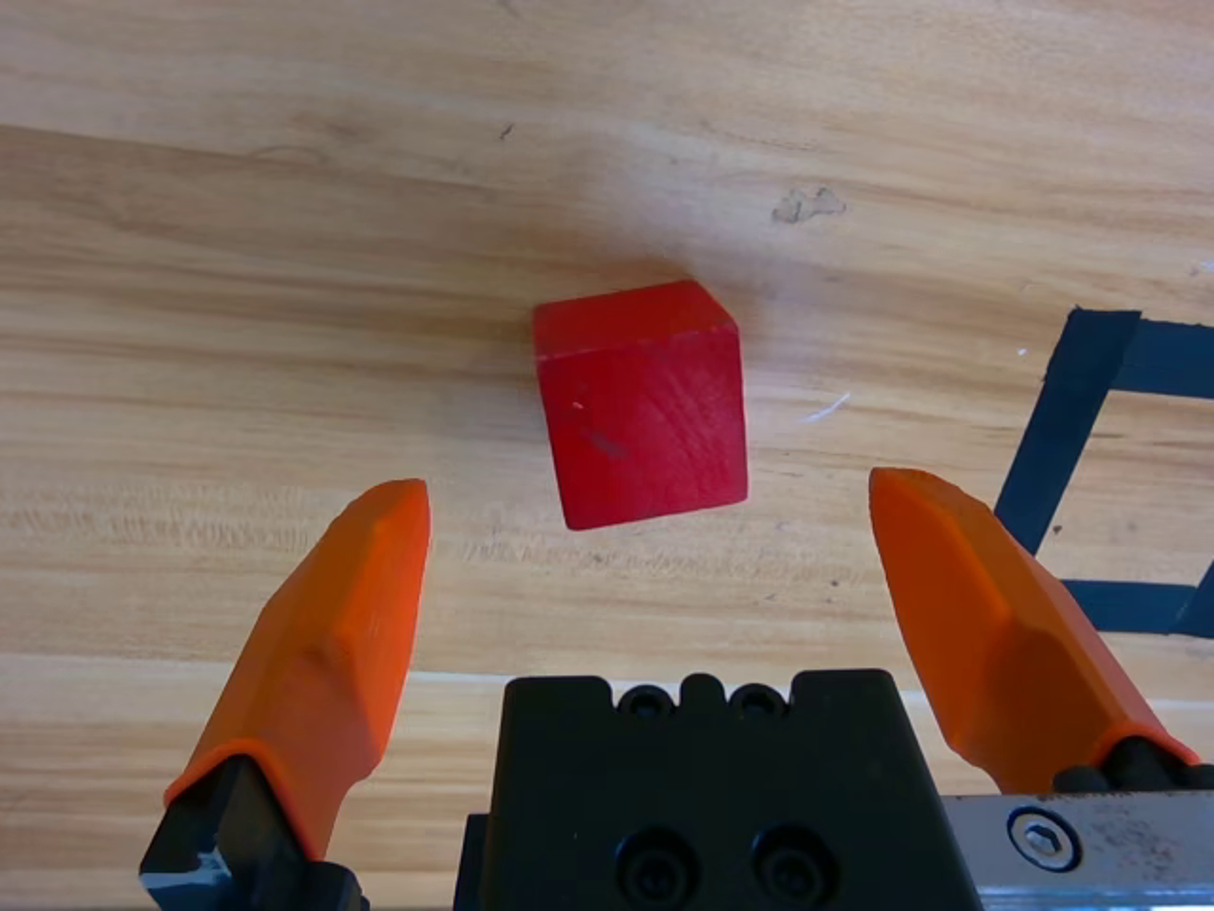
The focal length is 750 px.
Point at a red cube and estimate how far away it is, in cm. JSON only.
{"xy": [638, 369], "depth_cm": 14.4}
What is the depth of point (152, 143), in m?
0.15
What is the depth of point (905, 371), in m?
0.20
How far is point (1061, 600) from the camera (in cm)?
9.9
